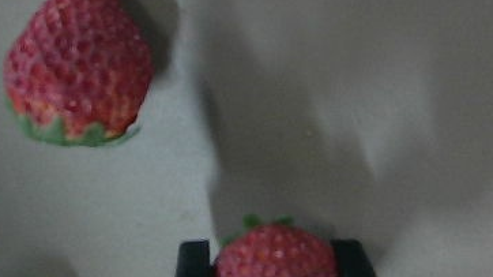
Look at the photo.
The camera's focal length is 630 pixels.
Jaw opening for the small red strawberry at (76, 70)? In cm, please.
Answer: 2.9 cm.
